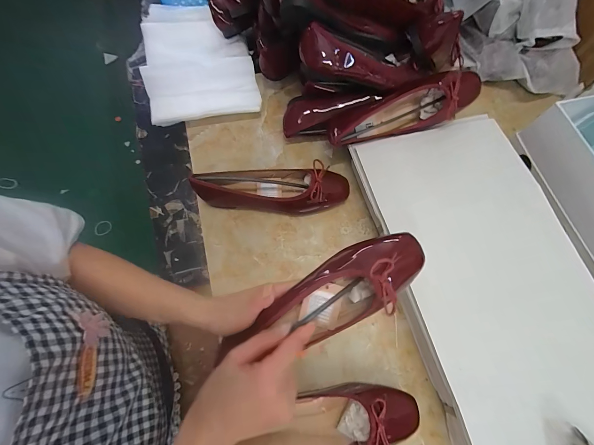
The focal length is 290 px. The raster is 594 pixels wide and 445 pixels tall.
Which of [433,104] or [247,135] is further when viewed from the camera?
[247,135]

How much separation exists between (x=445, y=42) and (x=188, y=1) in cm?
59.2

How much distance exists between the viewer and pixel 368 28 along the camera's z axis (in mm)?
450

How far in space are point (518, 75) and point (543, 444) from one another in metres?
0.62

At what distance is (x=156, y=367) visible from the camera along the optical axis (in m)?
0.38

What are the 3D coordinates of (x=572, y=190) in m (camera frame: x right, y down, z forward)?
(0.454, -0.052, 0.472)

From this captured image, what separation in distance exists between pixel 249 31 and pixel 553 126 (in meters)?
0.61

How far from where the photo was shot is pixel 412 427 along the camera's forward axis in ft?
1.22

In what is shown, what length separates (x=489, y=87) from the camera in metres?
0.59

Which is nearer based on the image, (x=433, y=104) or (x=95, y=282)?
(x=95, y=282)

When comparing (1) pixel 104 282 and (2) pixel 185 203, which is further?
(2) pixel 185 203

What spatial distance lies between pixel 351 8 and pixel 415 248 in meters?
0.36

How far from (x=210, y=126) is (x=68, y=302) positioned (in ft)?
1.33

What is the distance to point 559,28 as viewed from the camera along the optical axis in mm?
501

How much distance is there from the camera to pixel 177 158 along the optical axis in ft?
1.79

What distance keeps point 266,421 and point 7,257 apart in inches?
10.33

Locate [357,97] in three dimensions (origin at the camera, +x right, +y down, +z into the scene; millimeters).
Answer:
(111, -228, 520)

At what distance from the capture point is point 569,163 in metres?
0.47

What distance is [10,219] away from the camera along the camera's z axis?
28.3 centimetres

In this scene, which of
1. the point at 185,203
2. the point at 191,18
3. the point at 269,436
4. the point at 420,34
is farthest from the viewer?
the point at 191,18

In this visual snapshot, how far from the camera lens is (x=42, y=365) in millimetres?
188

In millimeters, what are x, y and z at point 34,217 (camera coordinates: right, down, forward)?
(-277, -6, 301)

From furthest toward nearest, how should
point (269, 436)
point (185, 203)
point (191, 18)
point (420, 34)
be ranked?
point (191, 18), point (185, 203), point (420, 34), point (269, 436)
